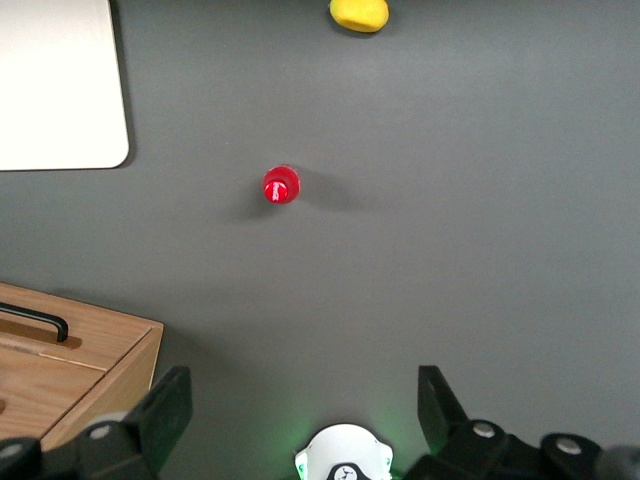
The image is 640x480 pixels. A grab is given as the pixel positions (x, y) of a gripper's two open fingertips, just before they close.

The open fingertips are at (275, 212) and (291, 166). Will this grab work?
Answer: Yes

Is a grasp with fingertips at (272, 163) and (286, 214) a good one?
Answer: Yes

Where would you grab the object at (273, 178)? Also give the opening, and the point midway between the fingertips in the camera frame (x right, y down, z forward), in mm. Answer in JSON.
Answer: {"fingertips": [[254, 191], [302, 183]], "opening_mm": 62, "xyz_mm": [-59, -68, 495]}

